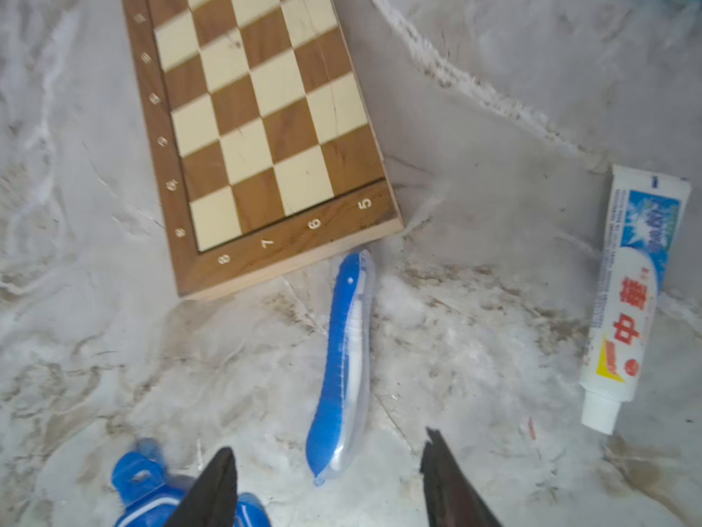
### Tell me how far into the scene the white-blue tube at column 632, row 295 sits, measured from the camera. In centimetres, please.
14.8

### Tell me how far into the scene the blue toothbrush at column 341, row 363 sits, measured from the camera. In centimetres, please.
18.2

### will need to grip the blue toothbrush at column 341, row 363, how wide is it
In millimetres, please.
22

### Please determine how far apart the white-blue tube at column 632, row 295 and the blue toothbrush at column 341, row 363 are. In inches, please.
4.9

